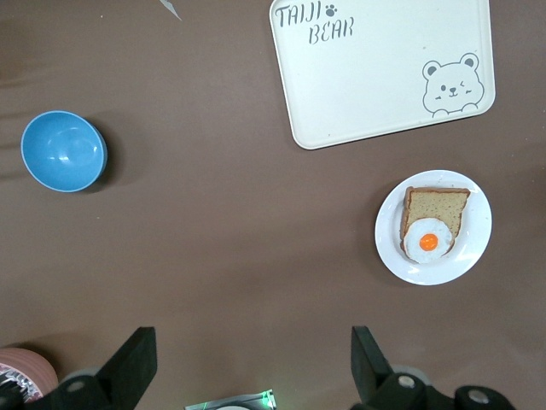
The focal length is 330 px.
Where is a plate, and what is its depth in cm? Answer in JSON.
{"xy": [471, 243], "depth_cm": 62.5}
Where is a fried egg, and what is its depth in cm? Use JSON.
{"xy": [427, 239], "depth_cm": 61.6}
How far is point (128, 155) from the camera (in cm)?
60.4
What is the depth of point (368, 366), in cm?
12.0
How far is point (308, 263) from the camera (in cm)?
65.1
